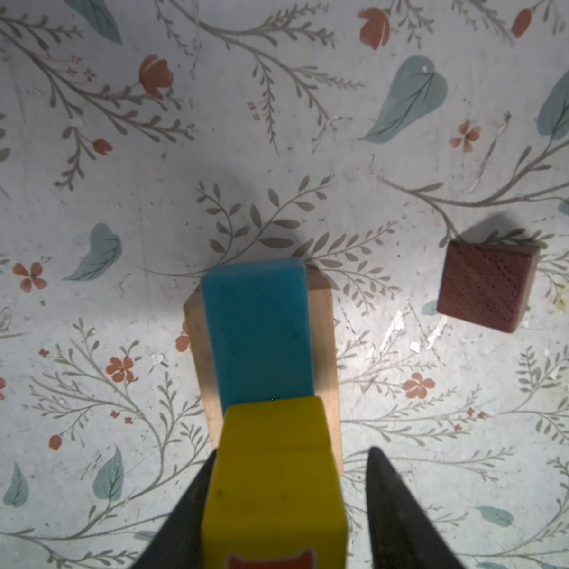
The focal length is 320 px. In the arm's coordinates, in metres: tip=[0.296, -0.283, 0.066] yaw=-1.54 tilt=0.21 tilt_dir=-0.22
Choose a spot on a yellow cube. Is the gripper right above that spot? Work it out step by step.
Yellow cube: at (272, 493)
Where the gripper would land: (285, 371)
Error right in the image ≈ -0.006 m
Error up in the image ≈ 0.015 m (measured in the arm's xy plane; from this camera angle, the point appears below the landing spot)
Image right, in the arm's axes = (cos(yaw), sin(yaw)) = (cos(-1.54), sin(-1.54)) = (0.031, -1.000)
Image up, in the arm's axes = (-sin(yaw), cos(yaw)) = (1.000, 0.031)
Move = error right × image right + error up × image up = -0.006 × (0.031, -1.000) + 0.015 × (1.000, 0.031) = (0.015, 0.006) m
Target = tip + move = (0.296, -0.283) + (0.015, 0.006) = (0.311, -0.277) m
Length of the move = √(0.015² + 0.006²) = 0.016 m
Lined up (within 0.02 m)? 0.016 < 0.02, so yes
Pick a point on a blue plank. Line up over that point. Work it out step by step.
Blue plank: at (258, 325)
Where the gripper would land: (285, 371)
Error right in the image ≈ -0.009 m
Error up in the image ≈ 0.039 m
Image right, in the arm's axes = (cos(yaw), sin(yaw)) = (cos(-1.54), sin(-1.54)) = (0.031, -1.000)
Image up, in the arm's axes = (-sin(yaw), cos(yaw)) = (1.000, 0.031)
Move = error right × image right + error up × image up = -0.009 × (0.031, -1.000) + 0.039 × (1.000, 0.031) = (0.039, 0.010) m
Target = tip + move = (0.296, -0.283) + (0.039, 0.010) = (0.335, -0.273) m
Length of the move = √(0.039² + 0.010²) = 0.040 m
Lined up before moving (within 0.02 m)? 0.040 ≥ 0.02, so no
